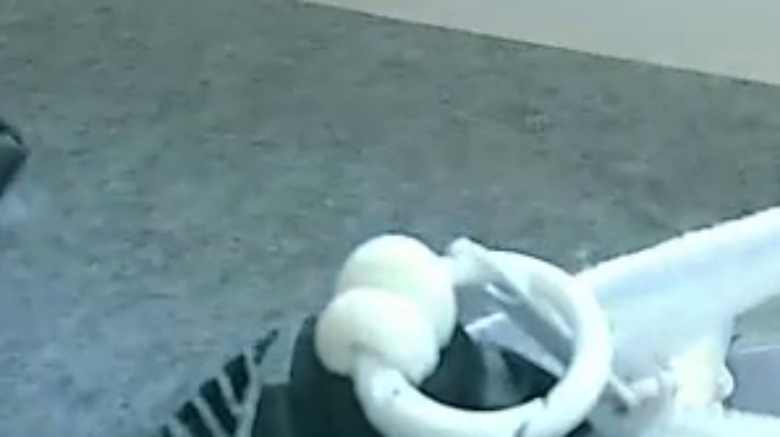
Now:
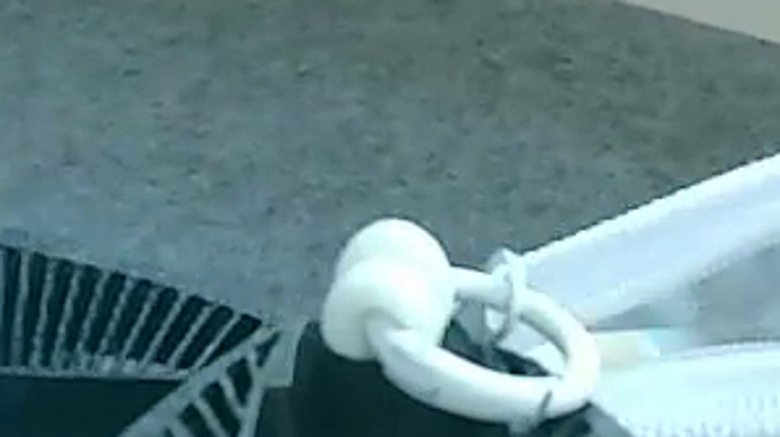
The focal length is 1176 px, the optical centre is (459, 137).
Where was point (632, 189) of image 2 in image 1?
[615, 236]
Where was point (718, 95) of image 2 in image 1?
[700, 136]
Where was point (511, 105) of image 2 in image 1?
[482, 160]
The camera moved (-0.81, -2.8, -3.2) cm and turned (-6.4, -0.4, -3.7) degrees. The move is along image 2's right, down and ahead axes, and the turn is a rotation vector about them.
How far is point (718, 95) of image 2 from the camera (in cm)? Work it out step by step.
In image 1: (700, 136)
Lens distortion: small
Corrected for the turn = (700, 136) rotated by (6.4, 0.4, 3.7) degrees = (714, 20)
Shift in y = 20 - 95 = -75 px
Pixels from centre = 20 - 137 = -117 px
Depth = (focal length × move down - pixels from centre × move ahead) / shift = (1176 × (-2.8) - (-117) × (-3.2)) / (-75) = (-3292.8 - 374.4) / (-75) = -3667.2 / (-75) = 48.9 cm
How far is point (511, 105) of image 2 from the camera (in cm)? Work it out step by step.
In image 1: (482, 160)
Lens distortion: small
Corrected for the turn = (482, 160) rotated by (6.4, 0.4, 3.7) degrees = (493, 30)
Shift in y = 30 - 105 = -75 px
Pixels from centre = 30 - 137 = -107 px
Depth = (focal length × move down - pixels from centre × move ahead) / shift = (1176 × (-2.8) - (-107) × (-3.2)) / (-75) = (-3292.8 - 342.4) / (-75) = -3635.2 / (-75) = 48.5 cm
